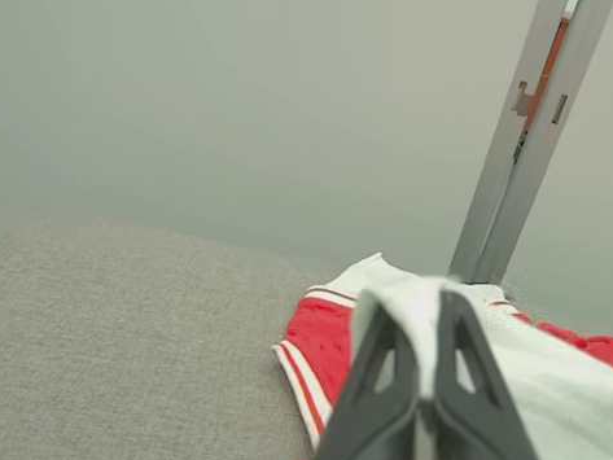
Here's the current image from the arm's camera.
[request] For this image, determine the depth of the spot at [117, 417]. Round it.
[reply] The depth is 31cm.
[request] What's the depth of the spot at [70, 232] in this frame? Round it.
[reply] I'd estimate 48cm.
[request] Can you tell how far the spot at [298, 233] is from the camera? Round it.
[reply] Around 81cm.
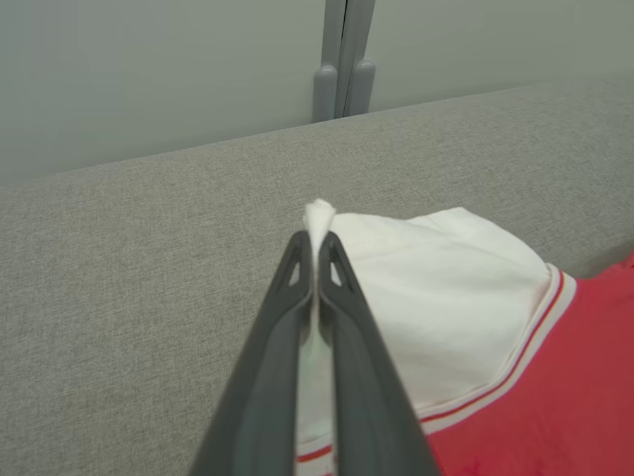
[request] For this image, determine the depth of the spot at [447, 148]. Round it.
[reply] The depth is 28cm.
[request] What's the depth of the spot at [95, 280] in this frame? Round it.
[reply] I'd estimate 20cm.
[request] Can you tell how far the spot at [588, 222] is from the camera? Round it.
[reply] Around 25cm.
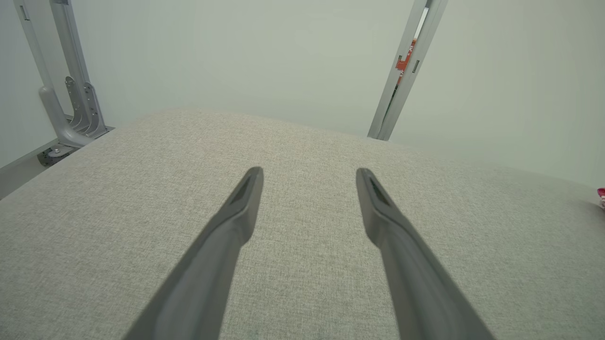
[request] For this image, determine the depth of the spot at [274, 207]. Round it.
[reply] The depth is 25cm.
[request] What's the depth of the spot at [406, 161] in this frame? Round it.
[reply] I'd estimate 39cm.
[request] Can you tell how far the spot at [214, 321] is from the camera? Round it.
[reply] Around 6cm.
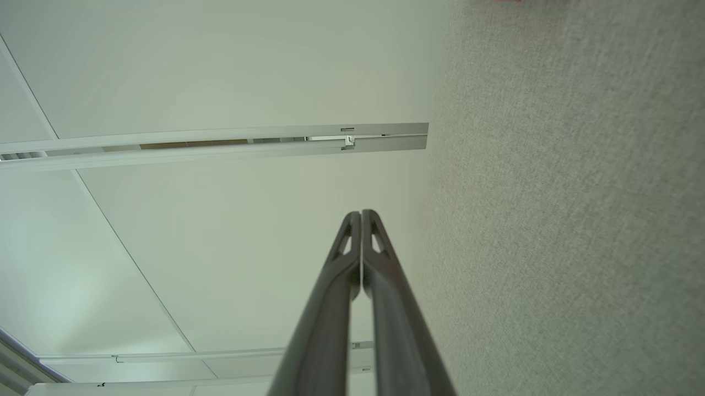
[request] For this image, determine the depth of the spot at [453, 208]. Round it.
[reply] The depth is 31cm.
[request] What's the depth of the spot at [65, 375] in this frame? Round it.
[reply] I'd estimate 120cm.
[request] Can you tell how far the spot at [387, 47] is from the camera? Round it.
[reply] Around 62cm.
